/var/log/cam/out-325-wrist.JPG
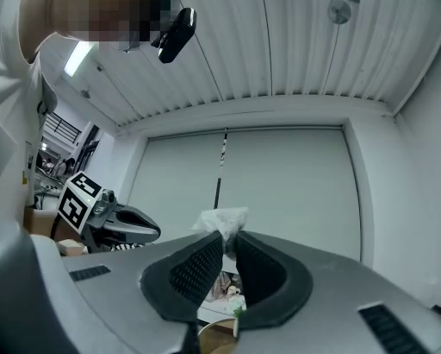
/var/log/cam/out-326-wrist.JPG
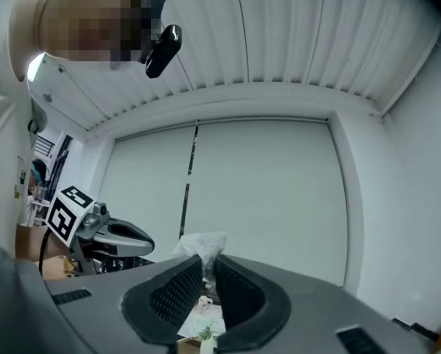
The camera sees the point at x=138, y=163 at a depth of 1.67 m.
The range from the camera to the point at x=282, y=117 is 1.54 m.
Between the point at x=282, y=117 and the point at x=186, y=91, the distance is 1.31 m.
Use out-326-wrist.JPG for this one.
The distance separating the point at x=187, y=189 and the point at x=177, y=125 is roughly 0.99 m.
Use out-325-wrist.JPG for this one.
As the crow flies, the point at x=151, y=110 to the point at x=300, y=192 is 2.77 m.
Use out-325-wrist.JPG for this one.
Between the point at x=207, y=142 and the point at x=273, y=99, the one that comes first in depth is the point at x=273, y=99.
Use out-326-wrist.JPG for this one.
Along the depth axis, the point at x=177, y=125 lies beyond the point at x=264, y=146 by 0.30 m.
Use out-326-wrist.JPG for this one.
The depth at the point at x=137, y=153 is 1.74 m.
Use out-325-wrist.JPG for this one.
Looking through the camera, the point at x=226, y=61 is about 1.23 m away.
